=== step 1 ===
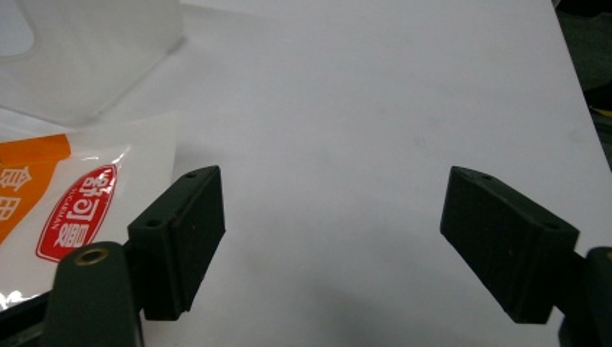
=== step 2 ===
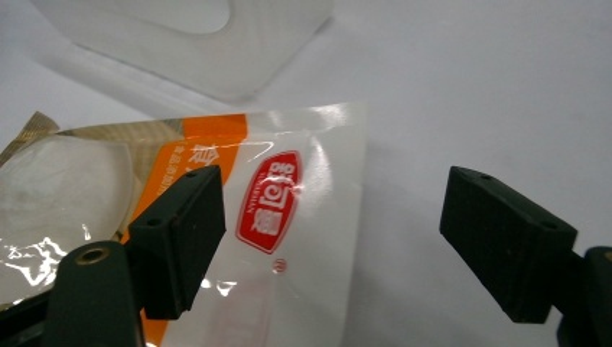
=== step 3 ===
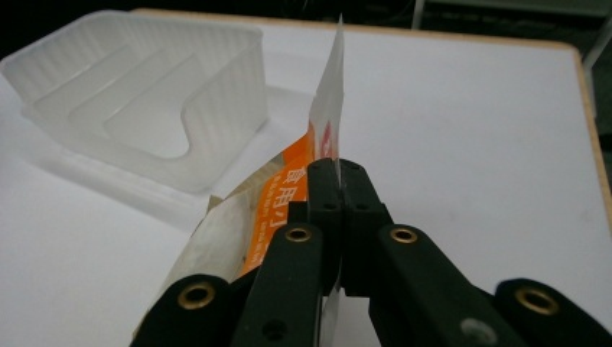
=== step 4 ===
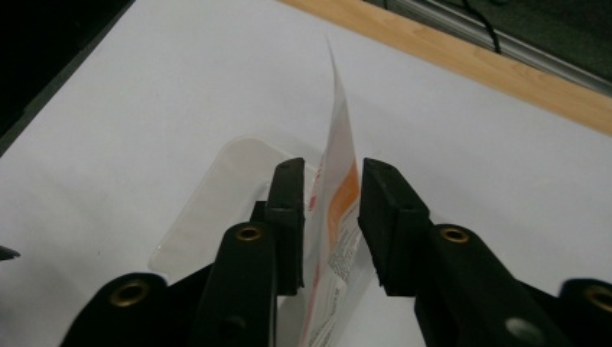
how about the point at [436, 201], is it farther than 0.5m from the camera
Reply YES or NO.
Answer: NO
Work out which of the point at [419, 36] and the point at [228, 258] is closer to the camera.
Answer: point at [228, 258]
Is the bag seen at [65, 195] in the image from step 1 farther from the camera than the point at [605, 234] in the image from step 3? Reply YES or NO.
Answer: NO
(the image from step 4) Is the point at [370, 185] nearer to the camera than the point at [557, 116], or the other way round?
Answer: point at [370, 185]
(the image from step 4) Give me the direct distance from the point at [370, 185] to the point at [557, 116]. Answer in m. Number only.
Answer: 0.338
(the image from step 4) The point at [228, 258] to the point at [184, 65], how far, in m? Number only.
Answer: 0.374
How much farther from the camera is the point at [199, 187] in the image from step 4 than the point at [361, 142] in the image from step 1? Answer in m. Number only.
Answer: 0.147
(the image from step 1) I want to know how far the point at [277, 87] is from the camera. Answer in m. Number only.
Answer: 0.220
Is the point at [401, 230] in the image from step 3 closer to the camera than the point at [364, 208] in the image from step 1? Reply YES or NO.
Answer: YES
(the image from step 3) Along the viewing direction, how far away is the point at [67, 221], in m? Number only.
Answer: 0.277
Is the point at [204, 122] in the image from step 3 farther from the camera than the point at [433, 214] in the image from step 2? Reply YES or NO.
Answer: YES
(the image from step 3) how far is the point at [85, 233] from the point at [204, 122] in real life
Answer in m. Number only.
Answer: 0.145
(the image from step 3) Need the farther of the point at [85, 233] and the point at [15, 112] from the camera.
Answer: point at [15, 112]
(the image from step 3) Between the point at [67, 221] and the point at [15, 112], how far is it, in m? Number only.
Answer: 0.243
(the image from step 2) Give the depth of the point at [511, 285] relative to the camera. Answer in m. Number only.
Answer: 0.072
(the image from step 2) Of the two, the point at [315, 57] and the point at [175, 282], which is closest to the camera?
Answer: point at [175, 282]
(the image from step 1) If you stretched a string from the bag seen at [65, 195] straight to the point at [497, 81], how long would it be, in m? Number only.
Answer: 0.267
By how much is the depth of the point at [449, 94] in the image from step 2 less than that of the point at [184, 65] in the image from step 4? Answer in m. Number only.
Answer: 0.192
